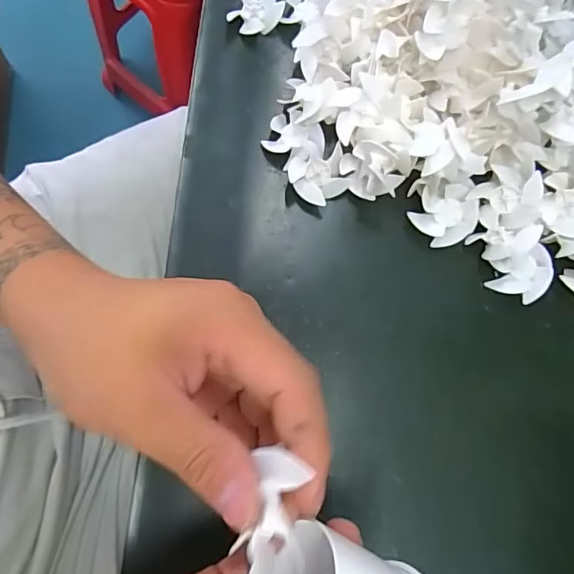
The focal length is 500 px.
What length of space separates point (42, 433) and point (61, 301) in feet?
0.673

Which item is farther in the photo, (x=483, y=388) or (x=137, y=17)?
(x=137, y=17)

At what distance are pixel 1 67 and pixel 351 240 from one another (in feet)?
3.956

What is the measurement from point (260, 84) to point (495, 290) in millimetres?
215

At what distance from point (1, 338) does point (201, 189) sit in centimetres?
18.2

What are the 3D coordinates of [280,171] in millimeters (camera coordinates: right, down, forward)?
(-5, -82, 343)

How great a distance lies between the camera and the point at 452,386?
12.64 inches

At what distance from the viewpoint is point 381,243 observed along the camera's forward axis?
336mm

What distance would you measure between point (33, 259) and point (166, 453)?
0.352 ft

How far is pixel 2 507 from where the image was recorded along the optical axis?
33.7cm

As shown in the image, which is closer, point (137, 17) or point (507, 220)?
point (507, 220)

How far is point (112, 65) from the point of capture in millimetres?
1007

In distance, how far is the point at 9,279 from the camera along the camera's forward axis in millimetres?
211

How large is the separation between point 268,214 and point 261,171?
0.034m

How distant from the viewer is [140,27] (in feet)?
3.653

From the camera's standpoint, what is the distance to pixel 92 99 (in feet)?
5.489

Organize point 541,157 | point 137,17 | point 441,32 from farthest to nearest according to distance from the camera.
point 137,17 > point 541,157 > point 441,32

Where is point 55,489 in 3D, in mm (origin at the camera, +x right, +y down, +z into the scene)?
(-171, 146, 370)

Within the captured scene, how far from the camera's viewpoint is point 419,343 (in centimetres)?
32.6

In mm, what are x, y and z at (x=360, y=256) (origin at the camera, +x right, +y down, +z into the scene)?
(48, -22, 337)

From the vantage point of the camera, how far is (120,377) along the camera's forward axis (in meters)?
0.175

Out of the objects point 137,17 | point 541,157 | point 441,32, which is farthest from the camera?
point 137,17

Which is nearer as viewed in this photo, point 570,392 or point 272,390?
point 272,390
